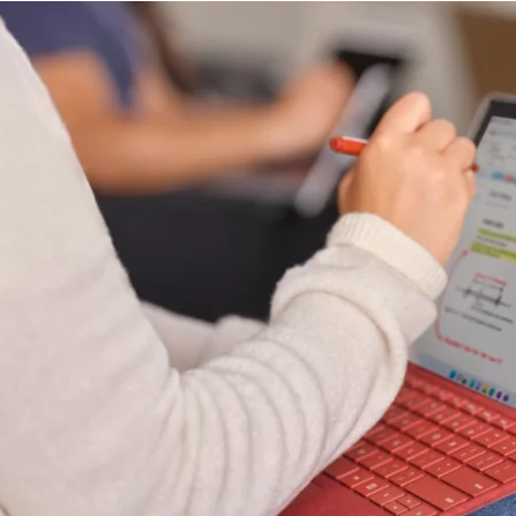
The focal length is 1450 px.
* **est. distance the stylus pen at (358, 147) to the keyboard key at (436, 493) (centimetres):** 21.3
* **the stylus pen at (358, 147) physical width (centimetres):** 0.9
